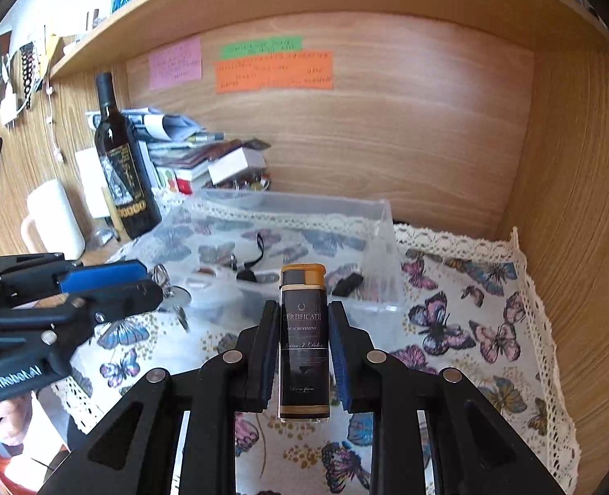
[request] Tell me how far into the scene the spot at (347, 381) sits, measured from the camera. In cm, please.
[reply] 7.1 cm
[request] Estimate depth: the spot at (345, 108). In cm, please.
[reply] 33.4 cm
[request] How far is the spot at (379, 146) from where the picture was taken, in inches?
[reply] 13.9 in
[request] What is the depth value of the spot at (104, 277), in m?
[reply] 0.112 m
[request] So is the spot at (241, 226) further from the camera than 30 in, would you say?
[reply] no
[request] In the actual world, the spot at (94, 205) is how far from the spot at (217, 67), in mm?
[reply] 364 mm
